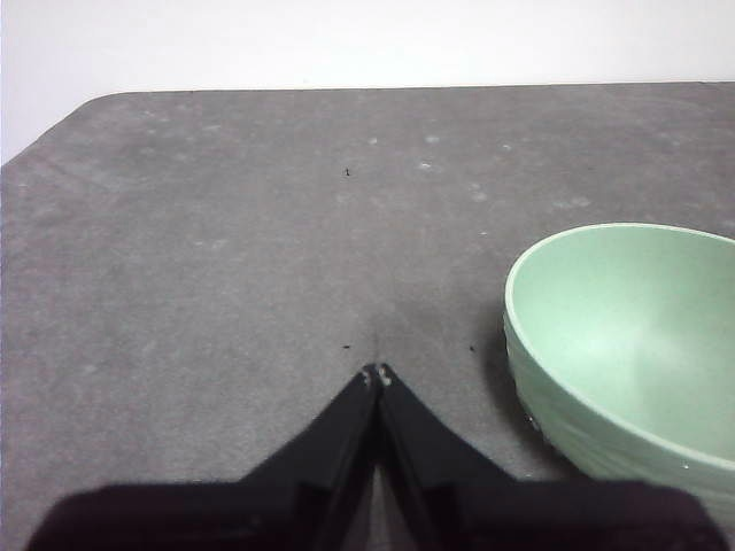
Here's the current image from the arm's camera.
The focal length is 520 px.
[request] i need the depth for the green bowl at [631, 346]
Options: 16.6 cm | 9.6 cm | 28.7 cm | 5.5 cm
[reply] 28.7 cm
[request] What's the distance to the spot at pixel [141, 365] from the camera position?
Options: 129.1 cm | 268.9 cm | 29.8 cm | 62.0 cm
[reply] 29.8 cm
[request] what depth is the spot at pixel [329, 358] at
Options: 18.0 cm | 50.6 cm | 84.9 cm | 30.2 cm
[reply] 30.2 cm
[request] Find out if the spot at pixel [57, 428] is farther than 60 cm from the camera
Options: No | Yes
[reply] No
[request] I want to know how far the spot at pixel [13, 499] is from the camera.
Options: 7.8 cm | 23.0 cm | 4.5 cm | 13.4 cm
[reply] 23.0 cm
[request] How distant is the spot at pixel [325, 39] from the green bowl at [631, 346]?
Options: 32.1 cm | 17.2 cm | 60.0 cm | 9.2 cm
[reply] 60.0 cm
[request] Let me know the depth of the spot at pixel [325, 39].
Options: 141.7 cm | 100.8 cm | 71.6 cm
[reply] 71.6 cm
